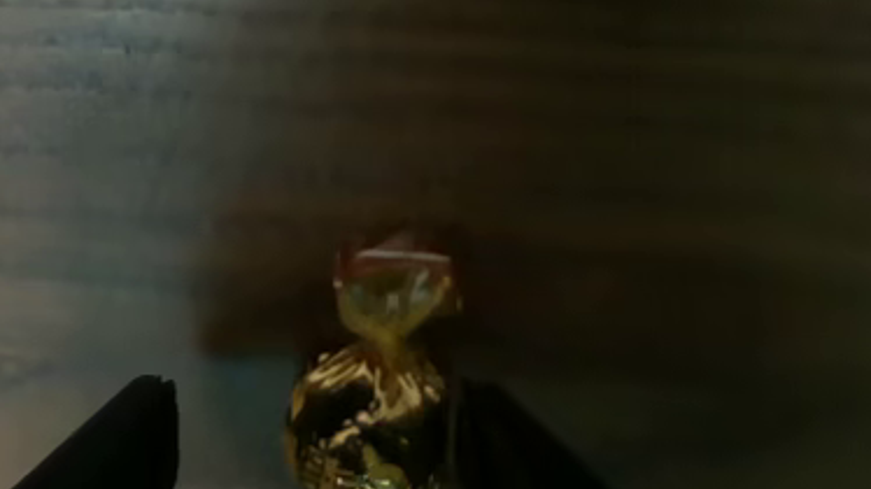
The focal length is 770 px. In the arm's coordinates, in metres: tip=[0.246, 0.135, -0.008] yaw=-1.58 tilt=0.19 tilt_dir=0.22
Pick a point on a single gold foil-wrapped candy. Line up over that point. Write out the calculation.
Single gold foil-wrapped candy: pixel (373, 408)
Going straight down, the gripper lands at: (329, 383)
Offset right in the image ≈ 0.005 m
Offset up in the image ≈ 0.004 m
Image right, in the arm's axes = (cos(yaw), sin(yaw)) = (cos(-1.58), sin(-1.58)) = (-0.009, -1.000)
Image up, in the arm's axes = (-sin(yaw), cos(yaw)) = (1.000, -0.009)
Move = offset right × image right + offset up × image up = 0.005 × (-0.009, -1.000) + 0.004 × (1.000, -0.009) = (0.004, -0.005) m
Target = tip + move = (0.246, 0.135) + (0.004, -0.005) = (0.250, 0.130) m
Distance to move = √(0.004² + (-0.005)²) = 0.006 m
Lined up before the move (within 0.02 m)? 0.006 < 0.02, so yes
